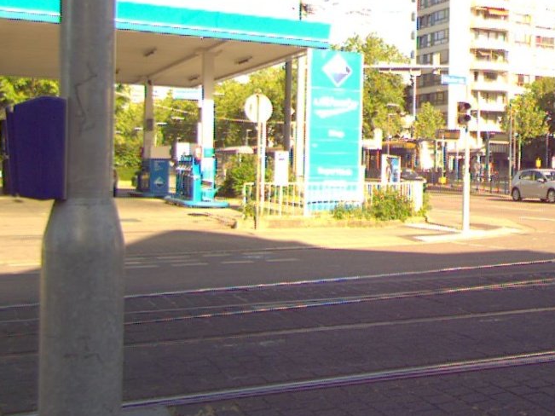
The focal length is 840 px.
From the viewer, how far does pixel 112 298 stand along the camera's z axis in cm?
859

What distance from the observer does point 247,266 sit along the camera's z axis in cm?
1138

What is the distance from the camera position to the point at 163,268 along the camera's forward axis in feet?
36.6

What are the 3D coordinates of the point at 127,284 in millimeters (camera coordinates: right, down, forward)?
(-1562, 782, 9682)

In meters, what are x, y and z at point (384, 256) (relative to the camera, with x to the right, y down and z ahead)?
(1.58, 0.68, 12.36)

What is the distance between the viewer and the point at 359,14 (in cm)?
3288

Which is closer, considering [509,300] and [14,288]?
[509,300]

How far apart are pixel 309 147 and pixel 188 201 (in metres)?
6.76

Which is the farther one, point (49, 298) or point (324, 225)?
point (324, 225)

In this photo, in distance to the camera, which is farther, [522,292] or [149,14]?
[149,14]

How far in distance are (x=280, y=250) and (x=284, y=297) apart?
17.3ft

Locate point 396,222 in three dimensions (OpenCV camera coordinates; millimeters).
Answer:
(2679, 321, 18842)

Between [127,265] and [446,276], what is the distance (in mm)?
4426

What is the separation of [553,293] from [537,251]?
4.44 metres

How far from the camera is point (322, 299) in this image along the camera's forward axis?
8.25 m

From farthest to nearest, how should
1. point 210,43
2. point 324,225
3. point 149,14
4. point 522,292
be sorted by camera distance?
point 210,43, point 149,14, point 324,225, point 522,292

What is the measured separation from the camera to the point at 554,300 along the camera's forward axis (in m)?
8.10

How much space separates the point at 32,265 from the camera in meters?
12.3

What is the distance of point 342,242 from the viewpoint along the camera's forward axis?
51.2 feet

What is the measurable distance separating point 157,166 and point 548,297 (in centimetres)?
2613

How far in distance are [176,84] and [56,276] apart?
33729 mm

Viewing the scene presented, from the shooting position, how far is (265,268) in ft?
35.6

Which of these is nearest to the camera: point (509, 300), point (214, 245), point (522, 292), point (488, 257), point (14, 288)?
point (509, 300)
